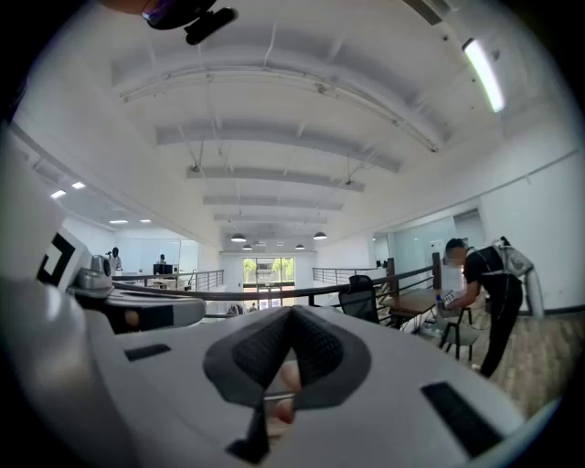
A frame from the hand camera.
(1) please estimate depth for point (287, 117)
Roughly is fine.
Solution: 7 ft
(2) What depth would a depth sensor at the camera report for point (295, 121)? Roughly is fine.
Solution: 7 ft
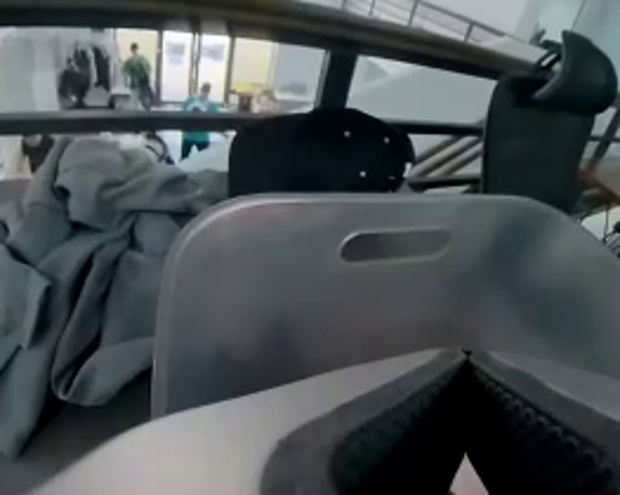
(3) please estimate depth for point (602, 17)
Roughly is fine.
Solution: 10 ft
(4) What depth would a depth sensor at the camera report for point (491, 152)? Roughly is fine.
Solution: 2 ft
